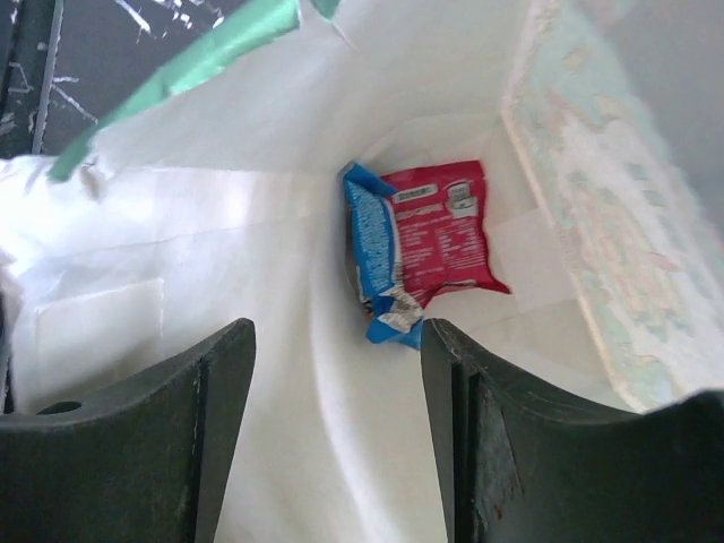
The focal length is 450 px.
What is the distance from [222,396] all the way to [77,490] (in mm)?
58

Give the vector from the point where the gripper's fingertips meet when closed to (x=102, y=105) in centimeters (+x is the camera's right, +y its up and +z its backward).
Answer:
(-11.0, 9.4, -5.1)

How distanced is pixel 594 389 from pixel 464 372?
214 mm

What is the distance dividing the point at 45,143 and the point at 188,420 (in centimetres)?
15.3

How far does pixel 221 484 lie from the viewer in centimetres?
11.3

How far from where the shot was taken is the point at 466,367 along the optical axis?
0.100 metres

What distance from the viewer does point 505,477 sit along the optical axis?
3.00 inches

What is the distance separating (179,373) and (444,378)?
6.7 centimetres

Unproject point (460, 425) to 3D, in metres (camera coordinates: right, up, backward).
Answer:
(0.023, -0.035, -0.104)

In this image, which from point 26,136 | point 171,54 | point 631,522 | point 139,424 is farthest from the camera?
point 171,54

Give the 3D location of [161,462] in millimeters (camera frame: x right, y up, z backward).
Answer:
(-35, -33, -77)

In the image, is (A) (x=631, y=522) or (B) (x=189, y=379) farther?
(B) (x=189, y=379)

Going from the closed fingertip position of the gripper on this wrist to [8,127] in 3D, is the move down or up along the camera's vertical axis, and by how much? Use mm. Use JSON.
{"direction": "up", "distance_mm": 74}

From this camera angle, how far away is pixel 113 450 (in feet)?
0.202

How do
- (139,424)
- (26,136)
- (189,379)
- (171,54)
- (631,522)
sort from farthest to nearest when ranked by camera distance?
(171,54), (26,136), (189,379), (139,424), (631,522)

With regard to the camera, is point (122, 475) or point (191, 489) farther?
point (191, 489)

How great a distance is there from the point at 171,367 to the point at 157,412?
0.070 feet

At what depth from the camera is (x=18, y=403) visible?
0.472 feet

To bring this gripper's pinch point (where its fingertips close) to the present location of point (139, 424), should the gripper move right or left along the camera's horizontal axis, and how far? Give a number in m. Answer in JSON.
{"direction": "left", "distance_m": 0.027}

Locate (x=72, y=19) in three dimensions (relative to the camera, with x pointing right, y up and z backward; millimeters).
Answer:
(-132, 117, -201)

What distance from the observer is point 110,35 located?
0.694 ft

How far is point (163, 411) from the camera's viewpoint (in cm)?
7.8

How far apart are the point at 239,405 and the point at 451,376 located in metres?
0.064

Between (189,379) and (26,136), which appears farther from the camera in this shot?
(26,136)

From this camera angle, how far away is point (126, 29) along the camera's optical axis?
0.219 m

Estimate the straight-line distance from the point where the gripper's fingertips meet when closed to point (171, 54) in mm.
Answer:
185

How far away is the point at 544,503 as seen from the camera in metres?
0.065
